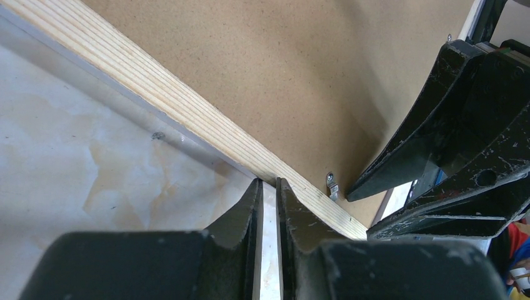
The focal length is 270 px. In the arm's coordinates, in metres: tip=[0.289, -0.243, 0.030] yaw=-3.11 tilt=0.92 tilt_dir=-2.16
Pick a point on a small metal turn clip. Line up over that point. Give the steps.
Small metal turn clip: at (331, 185)
Going straight down, the gripper lands at: (269, 185)
Error right in the image ≈ 0.061 m
Error up in the image ≈ -0.013 m
Image right, in the arm's axes = (cos(yaw), sin(yaw)) = (cos(-3.11), sin(-3.11)) = (-1.000, -0.032)
Image up, in the arm's axes = (-sin(yaw), cos(yaw)) = (0.032, -1.000)
Move = error right · image right + error up · image up = 0.061 · (-1.000, -0.032) + (-0.013) · (0.032, -1.000) = (-0.061, 0.011) m
Target = tip + move = (0.289, -0.243) + (-0.061, 0.011) = (0.228, -0.232) m
Distance to move = √((-0.061)² + 0.011²) = 0.062 m
Lined up before moving (within 0.02 m)? 0.062 ≥ 0.02, so no
